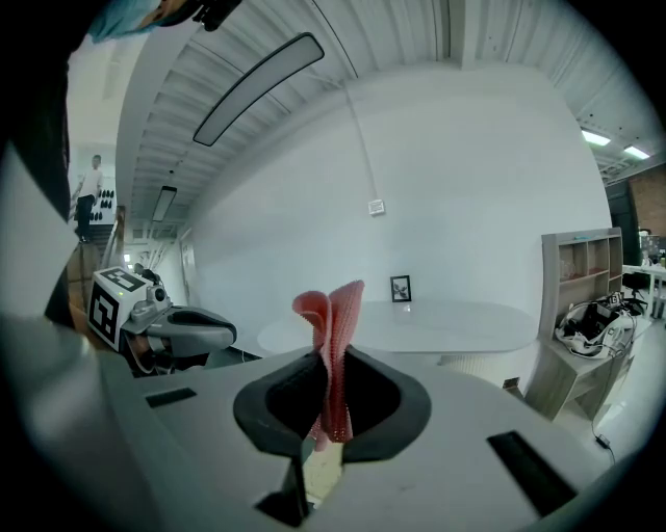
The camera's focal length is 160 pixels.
1. i need the depth for the point at (363, 166)
[cm]
92.9
2. What's the camera's distance to the point at (367, 144) (cm)?
89.9
3. How far would I have to move to get from the point at (363, 166) to the point at (195, 274) in a straight line (cm)?
301.5
